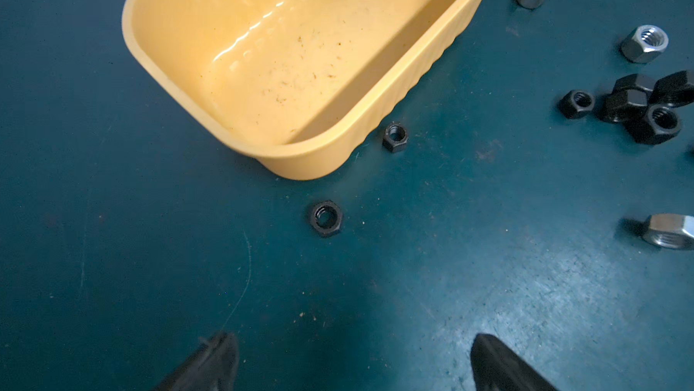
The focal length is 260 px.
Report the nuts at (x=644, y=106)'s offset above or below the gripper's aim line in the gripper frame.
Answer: 6.3 cm up
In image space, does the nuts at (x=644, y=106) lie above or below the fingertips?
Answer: above
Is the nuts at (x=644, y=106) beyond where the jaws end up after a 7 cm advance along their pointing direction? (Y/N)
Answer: Y
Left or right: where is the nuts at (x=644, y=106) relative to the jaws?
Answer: right
